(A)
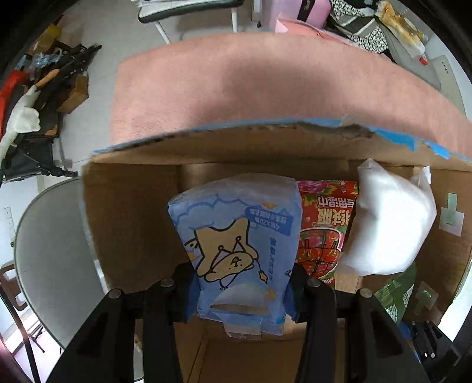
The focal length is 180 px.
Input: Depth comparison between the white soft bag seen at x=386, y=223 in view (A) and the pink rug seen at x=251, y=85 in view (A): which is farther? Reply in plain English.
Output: The pink rug is more distant.
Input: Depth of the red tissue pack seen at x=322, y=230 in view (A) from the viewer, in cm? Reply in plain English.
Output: Around 12.6 centimetres.
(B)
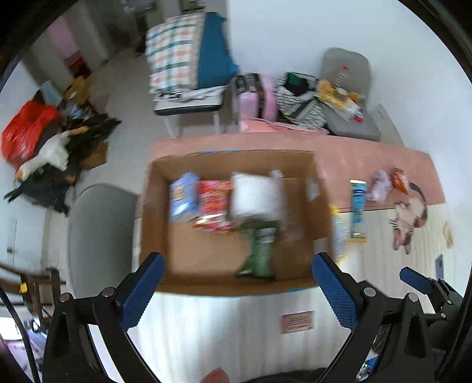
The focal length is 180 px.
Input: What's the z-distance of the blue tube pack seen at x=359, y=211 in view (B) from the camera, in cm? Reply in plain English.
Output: I'd estimate 38.7 centimetres.
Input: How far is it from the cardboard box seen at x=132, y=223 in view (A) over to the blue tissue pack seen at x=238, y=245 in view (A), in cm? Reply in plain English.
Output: Somewhere around 7.3 centimetres.
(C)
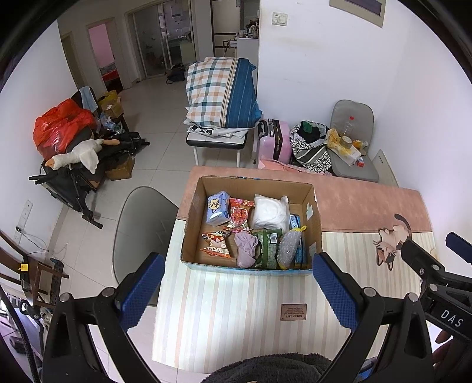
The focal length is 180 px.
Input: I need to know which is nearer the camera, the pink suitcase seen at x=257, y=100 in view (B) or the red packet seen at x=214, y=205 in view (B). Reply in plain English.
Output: It's the red packet.
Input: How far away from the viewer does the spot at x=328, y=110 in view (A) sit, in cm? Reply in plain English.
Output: It's roughly 14.6 centimetres from the lens.
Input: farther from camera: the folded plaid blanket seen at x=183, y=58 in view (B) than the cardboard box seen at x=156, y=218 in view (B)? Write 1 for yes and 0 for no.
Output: 1
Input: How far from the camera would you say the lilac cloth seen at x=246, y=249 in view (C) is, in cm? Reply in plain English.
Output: About 46.9 centimetres.
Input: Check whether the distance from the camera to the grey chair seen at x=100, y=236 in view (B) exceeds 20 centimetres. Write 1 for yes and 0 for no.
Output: 1
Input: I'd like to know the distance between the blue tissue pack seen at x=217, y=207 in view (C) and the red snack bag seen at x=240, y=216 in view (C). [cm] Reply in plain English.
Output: roughly 7.4 centimetres
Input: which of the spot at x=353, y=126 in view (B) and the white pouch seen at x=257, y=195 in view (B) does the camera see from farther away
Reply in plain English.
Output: The spot at x=353, y=126 in view (B) is further.
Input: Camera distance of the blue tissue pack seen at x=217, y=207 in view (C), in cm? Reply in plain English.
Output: About 54.2 centimetres from the camera.
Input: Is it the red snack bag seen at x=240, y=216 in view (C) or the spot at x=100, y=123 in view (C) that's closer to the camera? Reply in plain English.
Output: The red snack bag seen at x=240, y=216 in view (C) is closer to the camera.
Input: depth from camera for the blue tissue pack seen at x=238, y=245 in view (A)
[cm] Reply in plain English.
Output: The camera is 8.6 centimetres from the blue tissue pack seen at x=238, y=245 in view (A).
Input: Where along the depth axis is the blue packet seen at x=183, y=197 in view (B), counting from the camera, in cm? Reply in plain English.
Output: Roughly 37.4 centimetres from the viewpoint.
